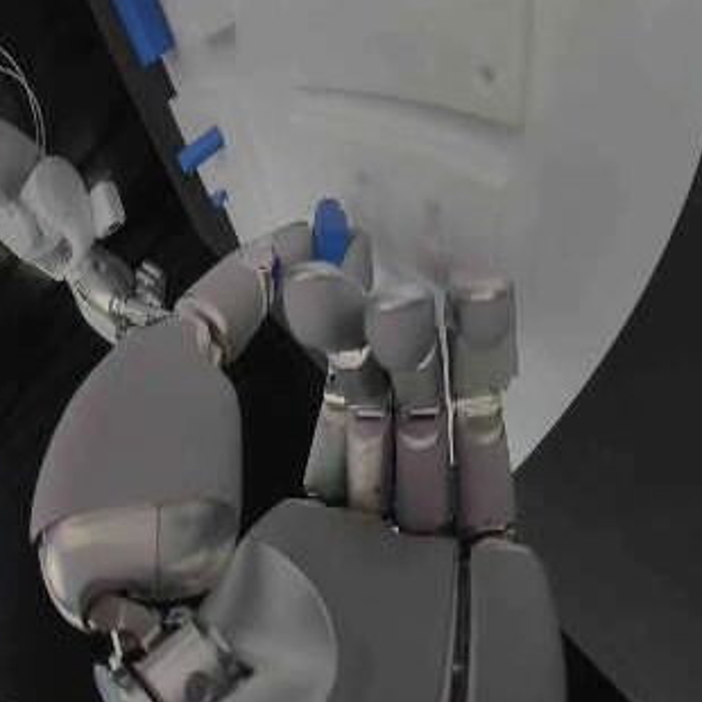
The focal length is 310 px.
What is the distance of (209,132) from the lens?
19.6 cm

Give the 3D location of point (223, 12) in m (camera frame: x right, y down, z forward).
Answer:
(-0.063, -0.149, 0.118)

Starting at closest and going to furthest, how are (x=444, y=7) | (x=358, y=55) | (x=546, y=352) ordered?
1. (x=444, y=7)
2. (x=358, y=55)
3. (x=546, y=352)

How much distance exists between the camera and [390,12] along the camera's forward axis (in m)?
0.074

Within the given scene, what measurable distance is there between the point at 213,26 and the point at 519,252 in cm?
17.7

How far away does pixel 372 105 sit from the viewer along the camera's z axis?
4.43 inches

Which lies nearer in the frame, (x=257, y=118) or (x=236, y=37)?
(x=236, y=37)

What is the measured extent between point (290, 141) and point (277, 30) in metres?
0.056

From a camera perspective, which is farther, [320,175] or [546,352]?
[320,175]

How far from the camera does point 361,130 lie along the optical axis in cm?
12.1

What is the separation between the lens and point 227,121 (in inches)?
7.38

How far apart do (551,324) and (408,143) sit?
0.263ft

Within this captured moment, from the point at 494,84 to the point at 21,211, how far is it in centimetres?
42.2

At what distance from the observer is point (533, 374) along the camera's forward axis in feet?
0.444

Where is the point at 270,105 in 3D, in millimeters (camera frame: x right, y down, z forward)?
(-44, -118, 157)

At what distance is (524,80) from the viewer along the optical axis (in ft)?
0.216

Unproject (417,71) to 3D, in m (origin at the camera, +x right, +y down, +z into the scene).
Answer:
(0.024, -0.070, 0.083)

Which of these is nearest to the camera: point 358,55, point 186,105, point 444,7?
point 444,7

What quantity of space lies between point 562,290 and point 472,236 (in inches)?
1.50

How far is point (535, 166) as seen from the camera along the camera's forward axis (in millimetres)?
83

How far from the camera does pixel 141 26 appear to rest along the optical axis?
0.493 feet

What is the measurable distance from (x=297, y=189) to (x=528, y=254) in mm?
144
